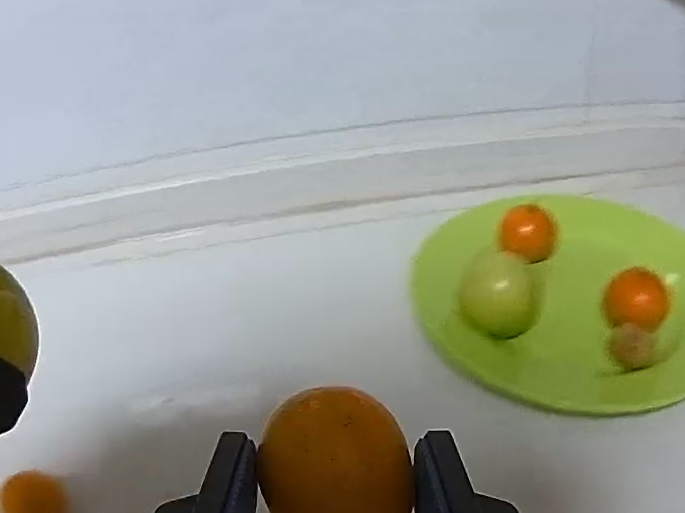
grip width for the green apple located at (501, 295):
1.9 inches
spatial distance the green plate located at (556, 368) to the green apple located at (501, 295):
2.1 inches
